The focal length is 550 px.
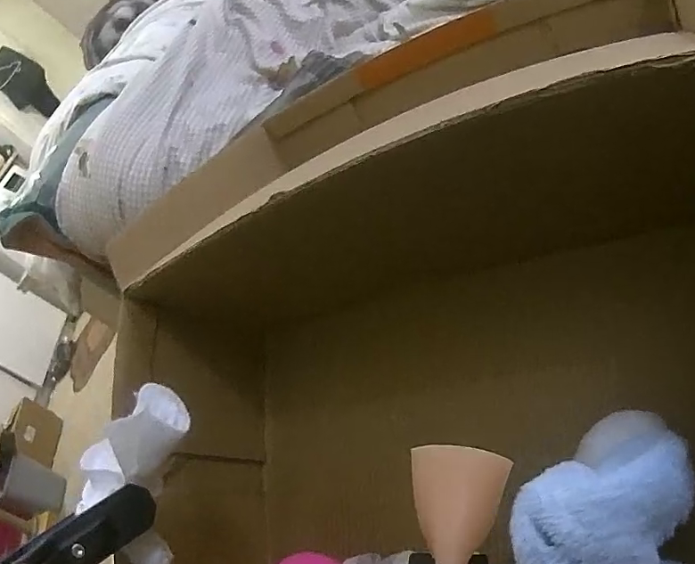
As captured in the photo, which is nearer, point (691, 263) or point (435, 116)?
point (435, 116)

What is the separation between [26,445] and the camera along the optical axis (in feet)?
6.14

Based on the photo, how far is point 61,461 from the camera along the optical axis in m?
1.89

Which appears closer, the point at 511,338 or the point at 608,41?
the point at 511,338

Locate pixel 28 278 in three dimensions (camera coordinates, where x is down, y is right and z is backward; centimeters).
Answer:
(-5.0, -62.7, -95.2)

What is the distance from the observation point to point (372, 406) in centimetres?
27.7

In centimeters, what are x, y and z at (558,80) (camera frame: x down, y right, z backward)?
(-6.1, 5.6, -14.3)

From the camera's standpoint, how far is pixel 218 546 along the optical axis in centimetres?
27.2

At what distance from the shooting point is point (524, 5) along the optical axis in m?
0.29

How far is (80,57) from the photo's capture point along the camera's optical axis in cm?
310.5

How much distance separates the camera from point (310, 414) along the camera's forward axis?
11.99 inches

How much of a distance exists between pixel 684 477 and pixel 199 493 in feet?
0.79

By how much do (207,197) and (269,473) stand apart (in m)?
0.18

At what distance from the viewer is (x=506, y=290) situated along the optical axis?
24.8 cm

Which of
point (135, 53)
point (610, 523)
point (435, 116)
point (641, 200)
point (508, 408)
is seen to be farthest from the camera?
point (135, 53)

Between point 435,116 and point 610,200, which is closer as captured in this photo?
point 435,116

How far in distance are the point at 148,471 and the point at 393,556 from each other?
0.12 m

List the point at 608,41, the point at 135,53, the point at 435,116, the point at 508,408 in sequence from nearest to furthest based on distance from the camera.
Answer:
the point at 435,116 < the point at 508,408 < the point at 608,41 < the point at 135,53

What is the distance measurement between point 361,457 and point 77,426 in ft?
6.73

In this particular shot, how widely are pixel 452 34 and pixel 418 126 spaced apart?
0.607ft

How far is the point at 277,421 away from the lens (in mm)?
321

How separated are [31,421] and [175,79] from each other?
1.89 m

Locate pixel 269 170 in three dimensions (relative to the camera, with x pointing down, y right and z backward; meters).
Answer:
(-0.084, -0.059, -0.401)
